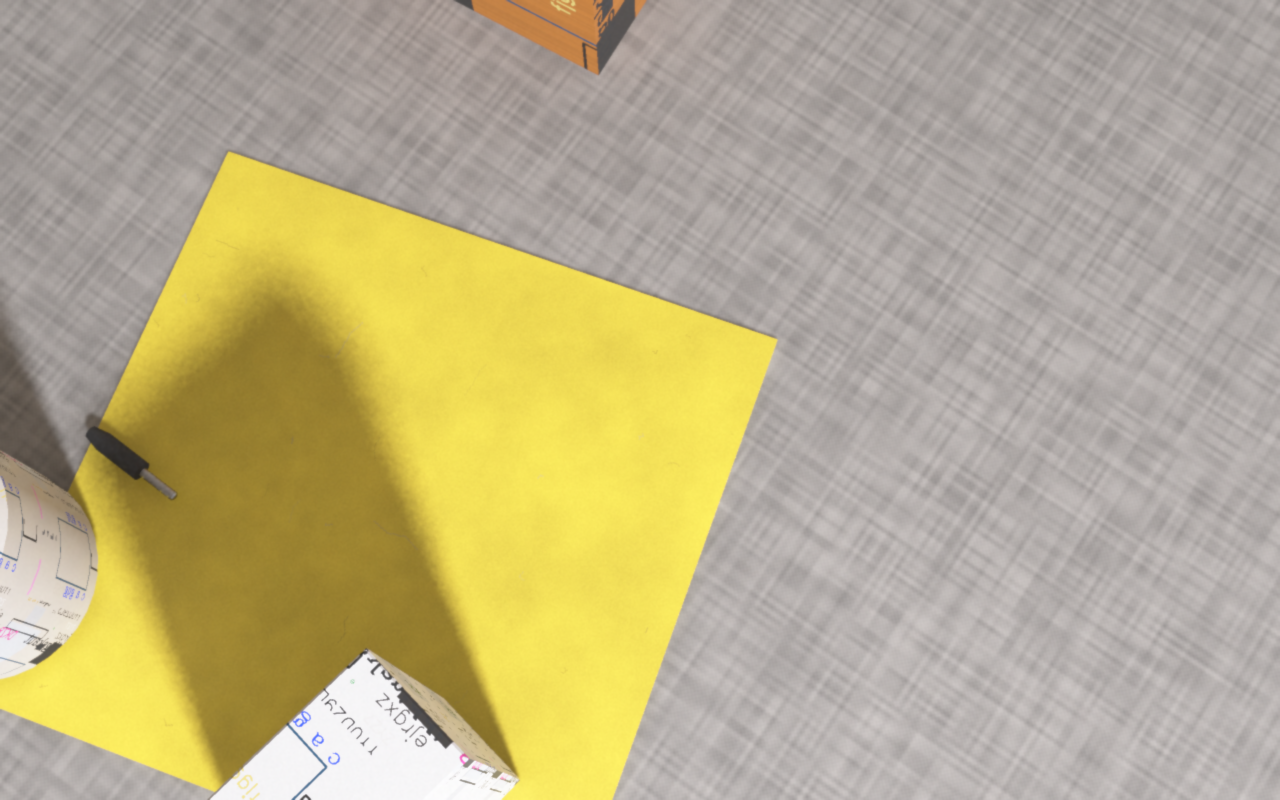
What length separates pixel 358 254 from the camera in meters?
0.668

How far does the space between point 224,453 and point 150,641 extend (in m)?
0.080

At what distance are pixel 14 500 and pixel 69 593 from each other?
6.4 centimetres

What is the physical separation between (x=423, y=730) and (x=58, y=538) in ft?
0.699

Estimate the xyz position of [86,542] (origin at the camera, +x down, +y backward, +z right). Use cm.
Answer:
(5.6, -61.8, -21.7)

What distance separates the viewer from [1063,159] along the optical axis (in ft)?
2.222

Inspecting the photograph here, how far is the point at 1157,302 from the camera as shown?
65.9 cm

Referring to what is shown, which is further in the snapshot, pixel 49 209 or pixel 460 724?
pixel 49 209

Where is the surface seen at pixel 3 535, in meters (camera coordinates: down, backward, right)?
(0.046, -0.539, -0.217)

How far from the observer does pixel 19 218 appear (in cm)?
67.6

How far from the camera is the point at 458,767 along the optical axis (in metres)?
0.444

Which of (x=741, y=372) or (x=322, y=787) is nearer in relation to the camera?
(x=322, y=787)

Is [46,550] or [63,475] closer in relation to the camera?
[46,550]

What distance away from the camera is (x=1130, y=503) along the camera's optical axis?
0.637 metres

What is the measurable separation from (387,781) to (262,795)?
0.115ft

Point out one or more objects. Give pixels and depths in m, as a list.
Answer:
- plug (126, 459): 0.636 m

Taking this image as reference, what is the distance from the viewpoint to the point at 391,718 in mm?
448

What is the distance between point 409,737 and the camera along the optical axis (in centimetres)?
44.6
